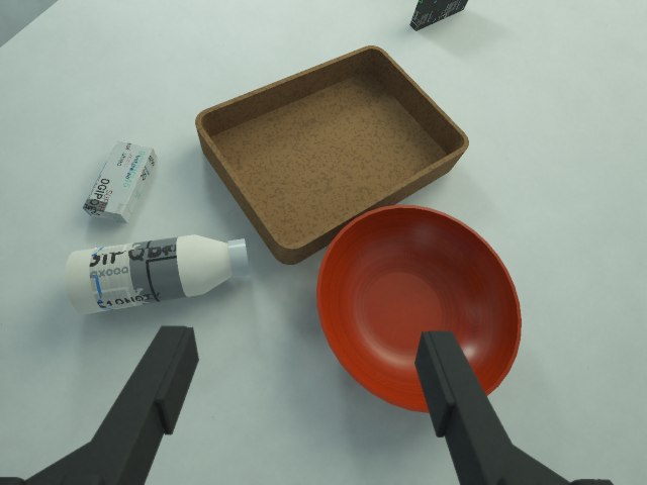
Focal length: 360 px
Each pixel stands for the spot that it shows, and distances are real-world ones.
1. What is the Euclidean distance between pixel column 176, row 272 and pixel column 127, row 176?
117 mm
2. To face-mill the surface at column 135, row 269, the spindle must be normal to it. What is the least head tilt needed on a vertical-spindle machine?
14 deg
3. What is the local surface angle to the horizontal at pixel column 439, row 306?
1 deg
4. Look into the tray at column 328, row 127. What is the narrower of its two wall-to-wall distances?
151 mm
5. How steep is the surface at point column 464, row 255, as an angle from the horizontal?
52 deg
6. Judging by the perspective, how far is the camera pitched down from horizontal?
65 deg
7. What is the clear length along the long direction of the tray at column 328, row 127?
213 mm
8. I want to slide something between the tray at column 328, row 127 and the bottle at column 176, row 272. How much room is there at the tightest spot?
18 mm
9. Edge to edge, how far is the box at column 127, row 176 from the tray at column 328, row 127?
42 mm
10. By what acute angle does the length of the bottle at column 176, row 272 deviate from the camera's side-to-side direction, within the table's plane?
13 deg
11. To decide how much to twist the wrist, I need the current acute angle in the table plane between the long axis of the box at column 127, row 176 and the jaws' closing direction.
81 deg
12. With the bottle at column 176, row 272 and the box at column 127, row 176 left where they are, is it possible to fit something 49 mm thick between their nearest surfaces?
Nope
